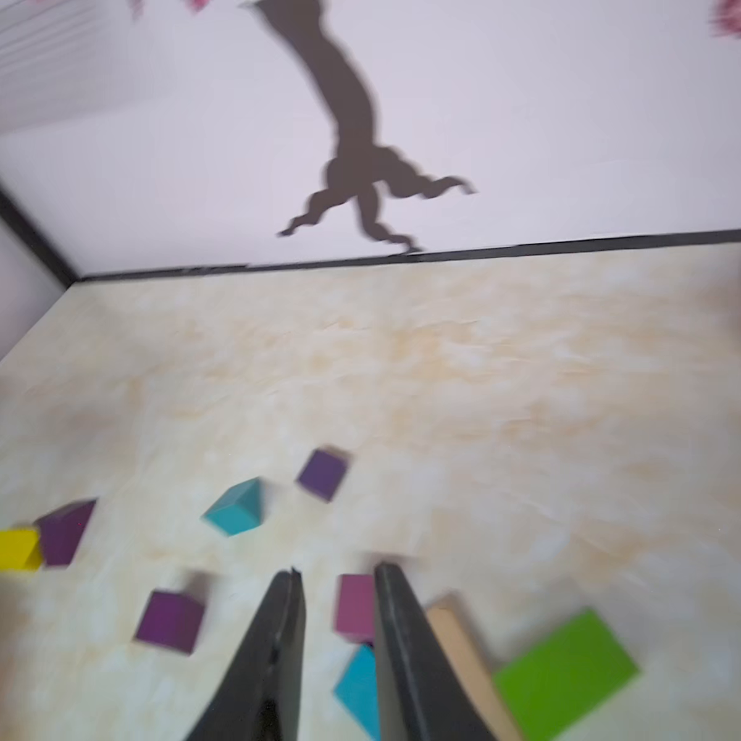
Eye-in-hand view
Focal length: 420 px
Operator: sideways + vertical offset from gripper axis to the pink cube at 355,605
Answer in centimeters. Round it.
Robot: Right 1 centimeter, down 14 centimeters.
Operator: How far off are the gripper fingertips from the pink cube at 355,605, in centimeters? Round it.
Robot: About 17 centimeters.
